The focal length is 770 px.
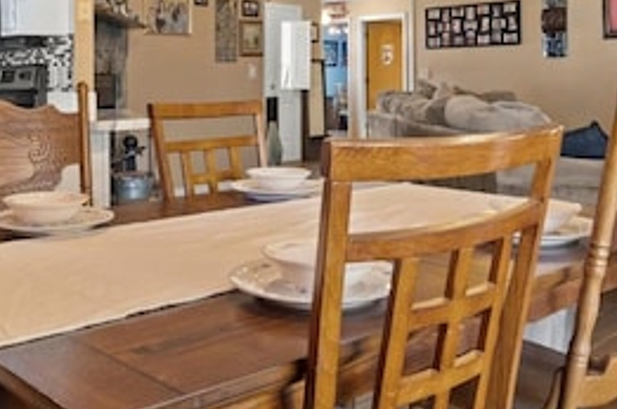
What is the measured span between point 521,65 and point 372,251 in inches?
304

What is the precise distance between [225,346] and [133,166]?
4.26 metres

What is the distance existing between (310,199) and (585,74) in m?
6.44

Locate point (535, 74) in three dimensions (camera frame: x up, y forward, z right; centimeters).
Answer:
(137, 797, 233)

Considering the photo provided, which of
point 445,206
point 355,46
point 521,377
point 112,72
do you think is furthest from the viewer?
point 355,46

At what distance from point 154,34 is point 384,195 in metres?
5.16

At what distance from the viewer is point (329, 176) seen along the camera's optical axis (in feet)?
2.64

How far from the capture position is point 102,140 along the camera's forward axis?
12.8 ft

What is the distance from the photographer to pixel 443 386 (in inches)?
38.6

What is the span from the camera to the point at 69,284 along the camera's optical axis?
117cm

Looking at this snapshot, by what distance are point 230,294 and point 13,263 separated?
0.39 m

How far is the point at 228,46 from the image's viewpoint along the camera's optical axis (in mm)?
7347

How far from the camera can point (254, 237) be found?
1507mm

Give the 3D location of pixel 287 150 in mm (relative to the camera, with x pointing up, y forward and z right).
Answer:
(697, 9504, -278)

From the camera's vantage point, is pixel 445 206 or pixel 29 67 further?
pixel 29 67

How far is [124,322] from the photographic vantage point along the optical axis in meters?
1.04

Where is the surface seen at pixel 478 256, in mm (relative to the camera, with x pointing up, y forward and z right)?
(-87, 1420, 301)

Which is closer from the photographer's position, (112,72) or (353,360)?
(353,360)

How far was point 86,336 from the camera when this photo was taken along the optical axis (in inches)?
38.8

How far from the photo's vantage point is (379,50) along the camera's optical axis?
39.3 feet

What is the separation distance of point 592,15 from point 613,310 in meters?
4.83

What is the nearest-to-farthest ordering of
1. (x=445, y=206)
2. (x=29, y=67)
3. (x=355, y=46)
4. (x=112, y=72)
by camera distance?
1. (x=445, y=206)
2. (x=29, y=67)
3. (x=112, y=72)
4. (x=355, y=46)

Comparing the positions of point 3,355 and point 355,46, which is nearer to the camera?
point 3,355
